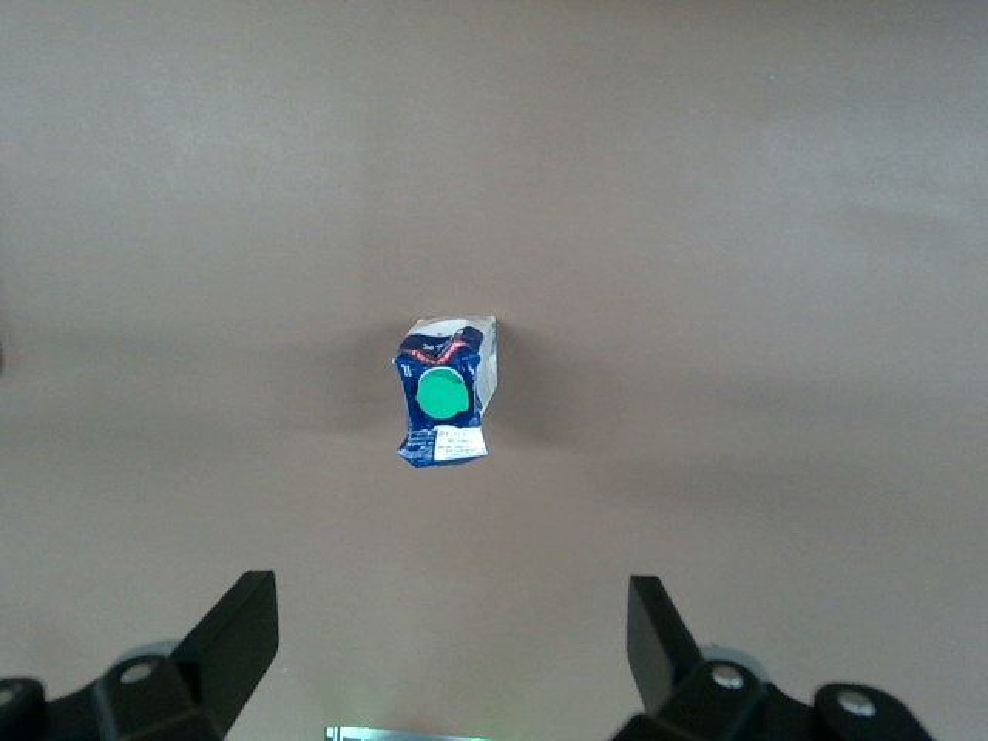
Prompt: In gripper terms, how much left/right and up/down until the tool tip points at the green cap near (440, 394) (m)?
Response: left 0.024 m; up 0.019 m

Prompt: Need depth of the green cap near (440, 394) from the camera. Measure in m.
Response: ~0.390 m

